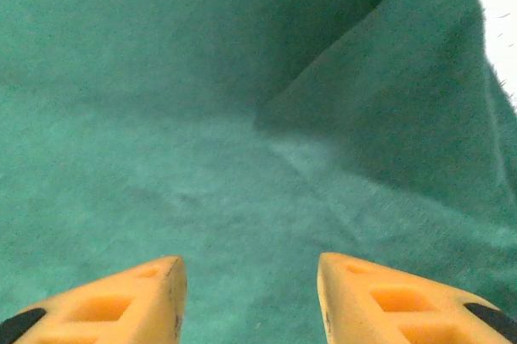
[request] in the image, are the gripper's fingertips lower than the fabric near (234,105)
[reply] yes
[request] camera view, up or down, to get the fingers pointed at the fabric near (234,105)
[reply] up
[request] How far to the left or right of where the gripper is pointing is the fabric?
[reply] left: 0.6 cm
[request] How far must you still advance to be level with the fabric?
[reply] ~6.5 cm
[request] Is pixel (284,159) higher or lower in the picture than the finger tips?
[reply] higher
